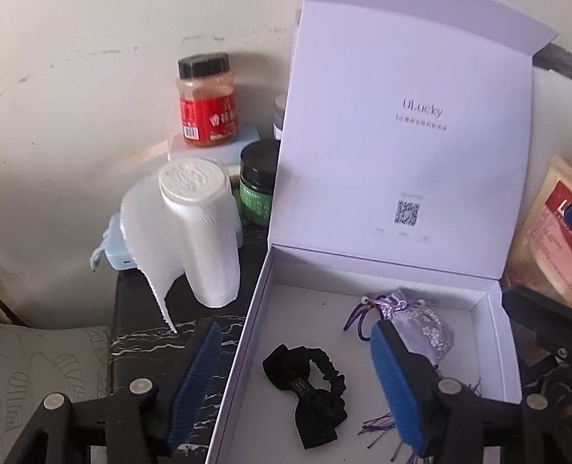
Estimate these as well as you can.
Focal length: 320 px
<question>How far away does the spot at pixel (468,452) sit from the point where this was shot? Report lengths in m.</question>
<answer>0.047m</answer>
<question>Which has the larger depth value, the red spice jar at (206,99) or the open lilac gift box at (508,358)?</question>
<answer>The red spice jar</answer>
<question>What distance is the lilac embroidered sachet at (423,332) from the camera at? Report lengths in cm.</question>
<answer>23.7cm</answer>
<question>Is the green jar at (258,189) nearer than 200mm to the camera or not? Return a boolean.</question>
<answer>False</answer>
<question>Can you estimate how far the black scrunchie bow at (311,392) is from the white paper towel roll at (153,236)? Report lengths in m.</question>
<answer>0.166m</answer>
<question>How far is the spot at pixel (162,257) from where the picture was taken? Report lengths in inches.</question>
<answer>8.8in</answer>
